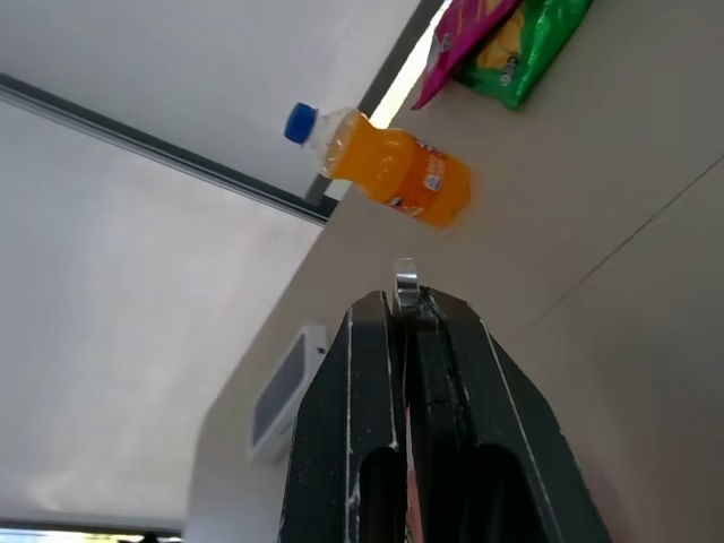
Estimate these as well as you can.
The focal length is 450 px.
(1) Given 500 millimeters, is the spot at (604, 221) nearer the camera than that?
Solution: yes
(2) Taking depth into account, what's the distance between the spot at (322, 385) and the spot at (537, 419)? Use a full sentence.
Solution: Measured in 3D, the distance from the spot at (322, 385) to the spot at (537, 419) is 31 millimeters.
(3) Estimate the camera's range to the spot at (537, 419). Use a full sentence.
Solution: In camera coordinates, the spot at (537, 419) has a depth of 61 millimeters.
(4) camera distance: the spot at (307, 220) less than the spot at (358, 364)?
Solution: no
(5) Guess how far the spot at (322, 385) is from the lens. Use a full sentence.
Solution: Along the camera's viewing axis, the spot at (322, 385) is 69 millimeters out.
